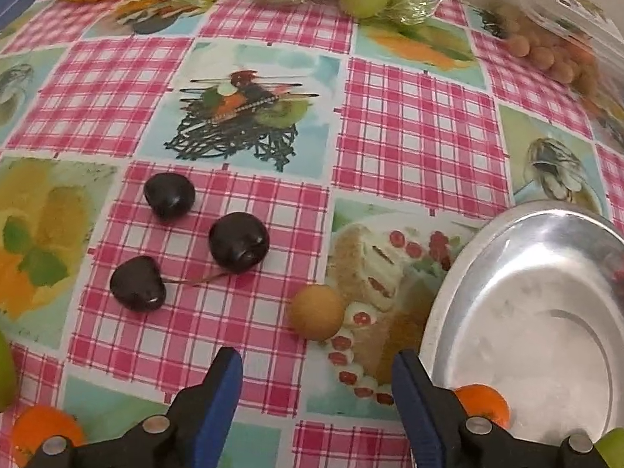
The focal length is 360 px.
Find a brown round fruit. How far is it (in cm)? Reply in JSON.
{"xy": [316, 311], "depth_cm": 15.4}
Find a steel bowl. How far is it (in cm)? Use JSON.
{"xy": [512, 247], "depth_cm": 18.2}
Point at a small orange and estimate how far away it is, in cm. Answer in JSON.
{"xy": [483, 402], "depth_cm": 13.8}
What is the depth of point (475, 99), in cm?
24.3
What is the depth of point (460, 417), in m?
0.078
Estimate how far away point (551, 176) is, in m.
0.228
